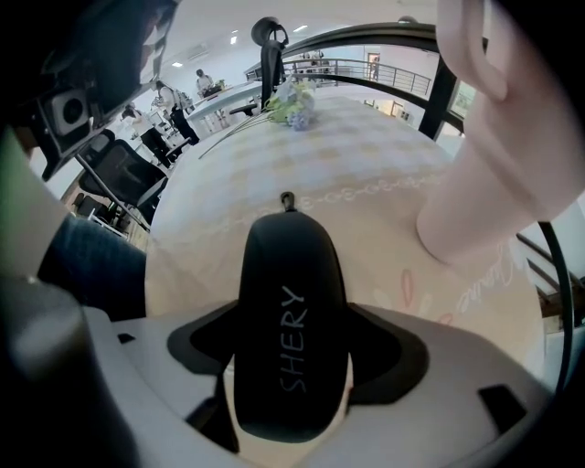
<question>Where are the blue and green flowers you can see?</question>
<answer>The flowers are on the checked cloth at the far end of the table.</answer>
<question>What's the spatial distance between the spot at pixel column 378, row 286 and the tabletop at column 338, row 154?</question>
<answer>around 0.188 m</answer>
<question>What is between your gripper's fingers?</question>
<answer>A black oblong object marked SHERY</answer>
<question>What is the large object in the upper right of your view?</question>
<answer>It is a pale pink cup or tumbler with a handle.</answer>
